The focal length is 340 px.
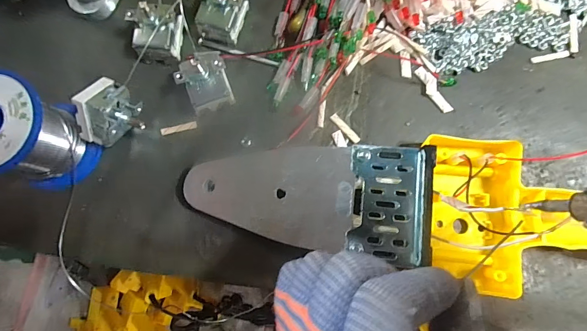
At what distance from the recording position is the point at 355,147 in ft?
0.76

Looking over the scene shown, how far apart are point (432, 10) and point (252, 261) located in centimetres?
23.2

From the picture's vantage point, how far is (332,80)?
264mm

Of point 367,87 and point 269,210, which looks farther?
point 367,87

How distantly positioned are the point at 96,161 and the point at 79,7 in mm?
127

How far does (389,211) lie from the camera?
0.22 metres

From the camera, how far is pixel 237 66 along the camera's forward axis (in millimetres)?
269

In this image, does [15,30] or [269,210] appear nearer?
[269,210]

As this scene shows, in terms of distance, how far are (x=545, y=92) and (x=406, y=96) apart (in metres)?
0.10

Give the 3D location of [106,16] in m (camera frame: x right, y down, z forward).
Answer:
(-0.152, -0.121, 0.279)

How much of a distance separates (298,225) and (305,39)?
0.14m

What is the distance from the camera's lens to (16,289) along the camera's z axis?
103.9cm

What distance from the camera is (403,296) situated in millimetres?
123

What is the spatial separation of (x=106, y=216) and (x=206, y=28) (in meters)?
0.16

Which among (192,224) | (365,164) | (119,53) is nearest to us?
(365,164)

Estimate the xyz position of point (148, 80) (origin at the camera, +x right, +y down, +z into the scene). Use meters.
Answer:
(-0.115, -0.067, 0.270)

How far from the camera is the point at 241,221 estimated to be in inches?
9.20

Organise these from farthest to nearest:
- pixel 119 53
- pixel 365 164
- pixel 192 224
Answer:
pixel 119 53 → pixel 192 224 → pixel 365 164

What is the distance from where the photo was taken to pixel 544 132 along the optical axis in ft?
0.83

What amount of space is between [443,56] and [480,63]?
30mm

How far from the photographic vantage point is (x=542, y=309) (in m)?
0.23

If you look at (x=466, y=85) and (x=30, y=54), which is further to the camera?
(x=30, y=54)

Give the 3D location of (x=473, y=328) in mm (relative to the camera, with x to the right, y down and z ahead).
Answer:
(73, 66, 138)
